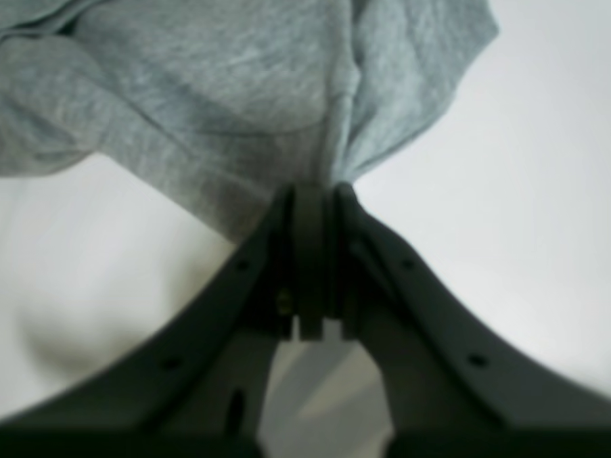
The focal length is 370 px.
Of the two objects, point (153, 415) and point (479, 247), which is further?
point (479, 247)

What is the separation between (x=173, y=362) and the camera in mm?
60

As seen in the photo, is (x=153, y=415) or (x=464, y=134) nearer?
(x=153, y=415)

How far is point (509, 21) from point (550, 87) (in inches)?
1.40

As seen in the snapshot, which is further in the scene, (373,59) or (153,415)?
(373,59)

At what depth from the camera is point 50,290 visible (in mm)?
176

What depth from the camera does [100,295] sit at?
0.565ft

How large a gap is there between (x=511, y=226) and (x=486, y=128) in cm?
4.5

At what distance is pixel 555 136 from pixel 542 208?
0.032 metres

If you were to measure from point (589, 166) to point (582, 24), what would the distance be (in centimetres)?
6.4

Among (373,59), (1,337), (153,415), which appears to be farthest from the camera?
(1,337)

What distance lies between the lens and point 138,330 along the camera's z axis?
0.551 feet

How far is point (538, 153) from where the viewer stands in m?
0.155

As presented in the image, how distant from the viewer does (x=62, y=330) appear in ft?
0.571

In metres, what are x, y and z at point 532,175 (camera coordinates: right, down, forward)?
(0.098, -0.023, 0.155)

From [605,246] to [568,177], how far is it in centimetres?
3.2

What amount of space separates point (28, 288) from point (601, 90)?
0.272 m

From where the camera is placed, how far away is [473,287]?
0.155 m

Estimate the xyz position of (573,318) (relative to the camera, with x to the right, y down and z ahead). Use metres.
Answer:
(0.111, 0.037, 0.147)

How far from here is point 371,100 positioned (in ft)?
0.426

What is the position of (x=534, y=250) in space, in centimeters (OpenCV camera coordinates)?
(9.8, 0.9, 15.2)

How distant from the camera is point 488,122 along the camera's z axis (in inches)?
6.27

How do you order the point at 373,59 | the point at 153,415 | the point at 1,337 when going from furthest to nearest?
the point at 1,337, the point at 373,59, the point at 153,415
